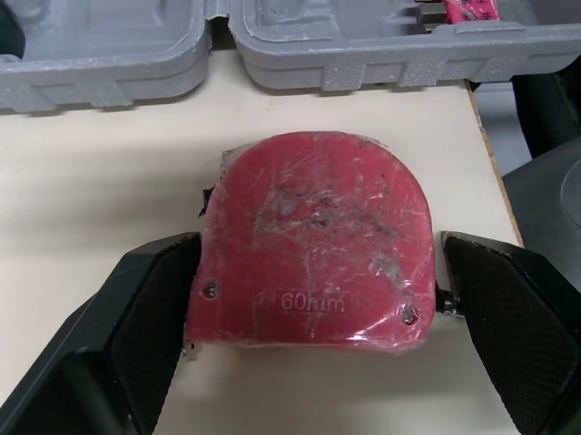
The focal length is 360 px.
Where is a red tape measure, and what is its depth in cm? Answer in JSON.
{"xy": [312, 245], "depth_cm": 8.2}
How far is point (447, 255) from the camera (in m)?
0.102
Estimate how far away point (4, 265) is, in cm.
10.2
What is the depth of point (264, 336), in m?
0.075
